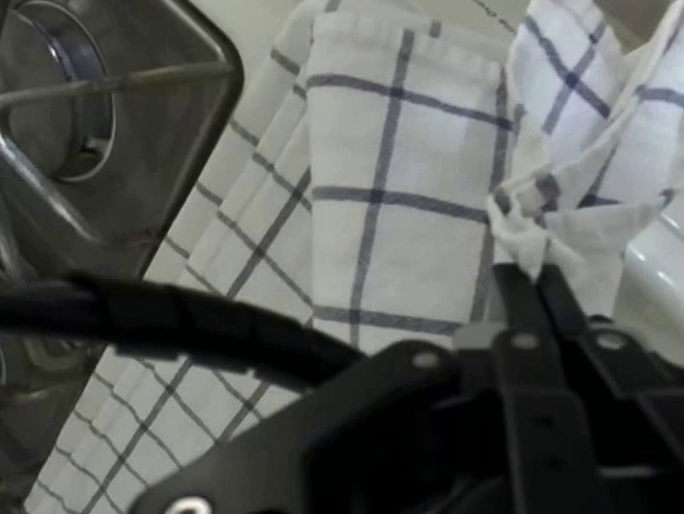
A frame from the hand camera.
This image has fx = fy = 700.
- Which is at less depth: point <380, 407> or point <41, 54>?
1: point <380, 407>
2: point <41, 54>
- 1
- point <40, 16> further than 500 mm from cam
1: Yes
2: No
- 2
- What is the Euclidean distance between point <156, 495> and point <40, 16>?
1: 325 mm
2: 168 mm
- 1
